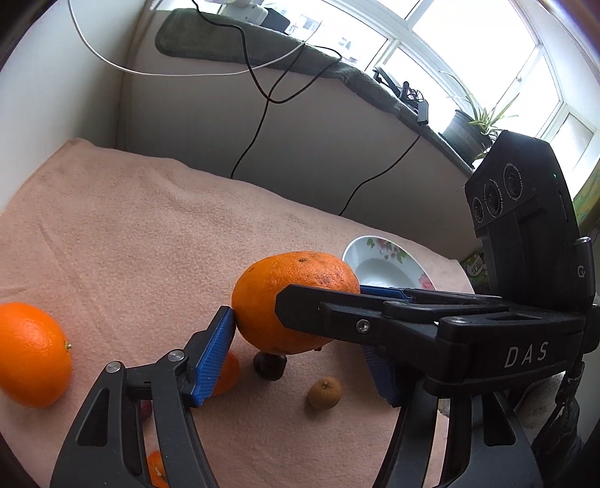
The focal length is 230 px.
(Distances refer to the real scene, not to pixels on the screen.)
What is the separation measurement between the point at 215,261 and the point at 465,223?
73.8 cm

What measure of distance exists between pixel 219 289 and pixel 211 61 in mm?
334

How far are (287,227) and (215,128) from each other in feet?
0.751

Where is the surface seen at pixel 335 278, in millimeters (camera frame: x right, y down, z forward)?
(19, 14, 110)

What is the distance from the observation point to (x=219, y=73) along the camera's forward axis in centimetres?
26.4

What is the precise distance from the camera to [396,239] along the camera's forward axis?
380 mm

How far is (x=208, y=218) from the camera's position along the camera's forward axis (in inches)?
8.61

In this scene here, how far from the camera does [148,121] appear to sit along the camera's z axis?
0.991ft

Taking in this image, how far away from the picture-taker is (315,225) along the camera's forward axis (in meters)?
0.292

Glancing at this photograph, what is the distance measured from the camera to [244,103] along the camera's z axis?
0.308 m

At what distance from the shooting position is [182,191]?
0.723 ft

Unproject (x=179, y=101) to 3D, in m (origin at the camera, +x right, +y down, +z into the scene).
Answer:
(-0.191, -0.245, 0.287)

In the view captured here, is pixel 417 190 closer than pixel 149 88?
No

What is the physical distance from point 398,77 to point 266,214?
47.14 inches

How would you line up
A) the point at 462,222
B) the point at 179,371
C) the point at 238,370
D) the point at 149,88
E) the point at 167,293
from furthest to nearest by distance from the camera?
the point at 462,222
the point at 149,88
the point at 167,293
the point at 238,370
the point at 179,371

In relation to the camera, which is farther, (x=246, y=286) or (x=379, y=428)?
(x=379, y=428)

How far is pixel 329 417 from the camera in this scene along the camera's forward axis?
0.491ft
